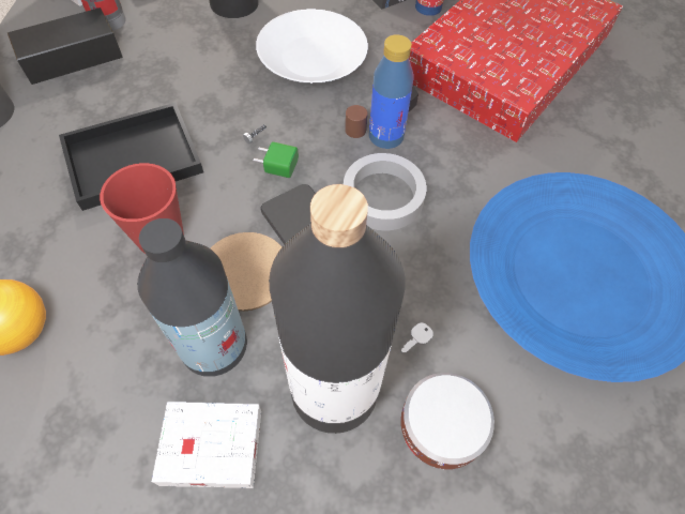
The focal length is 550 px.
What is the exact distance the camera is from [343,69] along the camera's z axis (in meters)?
0.782

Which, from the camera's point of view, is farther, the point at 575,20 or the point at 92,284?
the point at 575,20

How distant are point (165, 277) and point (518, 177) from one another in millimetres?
474

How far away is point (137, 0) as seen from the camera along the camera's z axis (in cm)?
86.4

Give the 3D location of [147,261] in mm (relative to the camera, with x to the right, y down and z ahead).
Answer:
(-148, 4, 420)

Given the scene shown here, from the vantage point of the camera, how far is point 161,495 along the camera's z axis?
499 millimetres

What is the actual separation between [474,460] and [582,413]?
0.406ft

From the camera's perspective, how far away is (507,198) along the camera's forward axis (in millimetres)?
655

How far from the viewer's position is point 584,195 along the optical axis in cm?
66.7

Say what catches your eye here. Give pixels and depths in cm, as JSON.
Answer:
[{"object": "box", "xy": [508, 56], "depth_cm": 73.8}, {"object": "plate", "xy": [590, 276], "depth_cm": 62.0}, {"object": "tray", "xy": [127, 147], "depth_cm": 70.6}, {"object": "can", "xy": [446, 421], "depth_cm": 50.2}]

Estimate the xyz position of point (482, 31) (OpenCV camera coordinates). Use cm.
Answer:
(19.7, -31.8, 76.4)

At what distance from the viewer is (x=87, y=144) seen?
70.7 centimetres

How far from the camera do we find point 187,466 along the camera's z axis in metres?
0.487

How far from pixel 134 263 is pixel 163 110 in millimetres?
224

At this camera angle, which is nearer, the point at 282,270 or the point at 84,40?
the point at 282,270

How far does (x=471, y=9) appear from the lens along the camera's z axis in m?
0.789

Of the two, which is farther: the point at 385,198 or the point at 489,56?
the point at 489,56

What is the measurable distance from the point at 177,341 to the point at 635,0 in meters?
0.909
